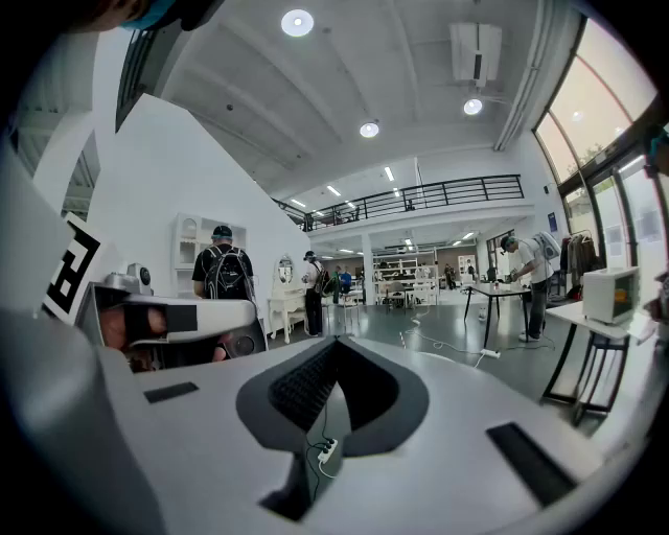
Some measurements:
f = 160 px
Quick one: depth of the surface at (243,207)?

I'd say 2488 mm.

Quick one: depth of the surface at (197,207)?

I'd say 1724 mm.

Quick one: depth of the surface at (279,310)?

I'd say 2859 mm.

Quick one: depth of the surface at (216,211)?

I'd say 2019 mm.

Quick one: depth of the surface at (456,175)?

I'd say 4523 mm.

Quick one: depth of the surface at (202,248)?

I'd say 1782 mm.

